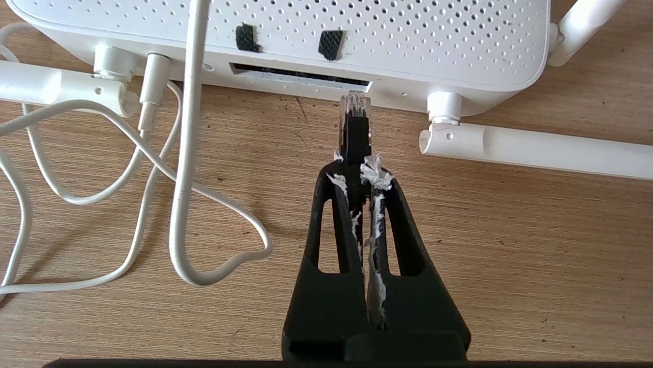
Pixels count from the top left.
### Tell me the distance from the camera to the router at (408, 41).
129 millimeters

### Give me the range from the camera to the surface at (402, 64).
129 millimeters

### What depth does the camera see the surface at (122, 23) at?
122 millimeters

